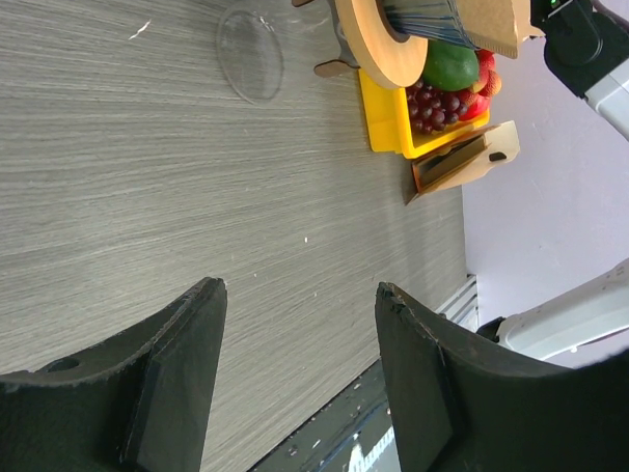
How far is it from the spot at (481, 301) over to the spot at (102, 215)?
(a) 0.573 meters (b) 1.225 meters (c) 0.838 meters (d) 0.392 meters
c
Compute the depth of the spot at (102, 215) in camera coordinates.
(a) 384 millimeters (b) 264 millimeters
b
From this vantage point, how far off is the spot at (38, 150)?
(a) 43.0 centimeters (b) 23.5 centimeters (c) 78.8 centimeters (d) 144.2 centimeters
b
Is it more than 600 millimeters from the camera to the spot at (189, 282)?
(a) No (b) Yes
a
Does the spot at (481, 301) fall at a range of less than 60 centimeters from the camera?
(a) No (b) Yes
a
